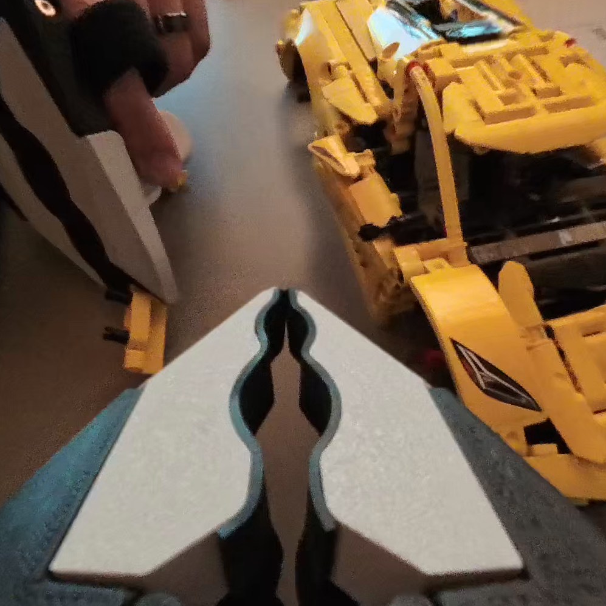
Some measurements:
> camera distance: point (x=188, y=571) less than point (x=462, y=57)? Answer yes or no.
Yes
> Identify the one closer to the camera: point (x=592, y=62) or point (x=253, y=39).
Point (x=592, y=62)
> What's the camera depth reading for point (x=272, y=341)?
122 millimeters
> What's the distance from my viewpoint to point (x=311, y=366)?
102 millimeters
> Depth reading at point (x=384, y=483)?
74 millimeters
